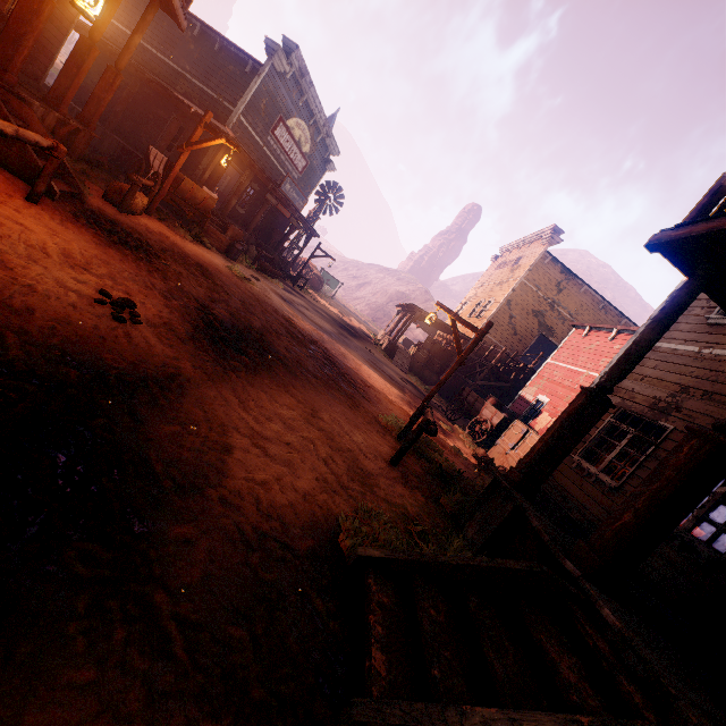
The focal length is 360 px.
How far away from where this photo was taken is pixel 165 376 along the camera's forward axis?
140 inches

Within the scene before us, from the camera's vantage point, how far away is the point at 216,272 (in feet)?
32.4

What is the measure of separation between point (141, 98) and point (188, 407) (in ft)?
65.7

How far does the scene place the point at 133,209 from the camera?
9023mm

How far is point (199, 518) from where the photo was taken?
7.61ft

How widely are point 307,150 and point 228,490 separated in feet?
78.6

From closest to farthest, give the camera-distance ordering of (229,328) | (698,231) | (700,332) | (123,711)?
(123,711) → (698,231) → (229,328) → (700,332)

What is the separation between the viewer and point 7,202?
15.2 ft

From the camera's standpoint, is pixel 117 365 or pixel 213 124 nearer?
pixel 117 365

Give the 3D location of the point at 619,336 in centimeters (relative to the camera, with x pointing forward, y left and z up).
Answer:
(1429, -1011, 105)

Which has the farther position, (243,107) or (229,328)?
(243,107)

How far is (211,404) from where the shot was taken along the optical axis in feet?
12.0

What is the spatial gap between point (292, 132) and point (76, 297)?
20.0 meters

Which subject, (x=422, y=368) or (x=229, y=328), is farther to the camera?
(x=422, y=368)

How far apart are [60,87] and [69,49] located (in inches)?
3194

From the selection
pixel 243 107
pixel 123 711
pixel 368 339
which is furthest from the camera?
pixel 368 339

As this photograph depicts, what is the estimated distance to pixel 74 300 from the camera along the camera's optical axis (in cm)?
363

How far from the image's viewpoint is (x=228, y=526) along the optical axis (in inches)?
94.7

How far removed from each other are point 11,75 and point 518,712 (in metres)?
10.8

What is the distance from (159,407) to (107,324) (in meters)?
1.30

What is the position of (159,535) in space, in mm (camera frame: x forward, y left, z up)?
(2037, 1143, -971)

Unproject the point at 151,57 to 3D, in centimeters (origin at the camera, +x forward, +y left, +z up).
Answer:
(1634, 953, 1376)

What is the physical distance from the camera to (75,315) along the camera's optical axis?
339cm
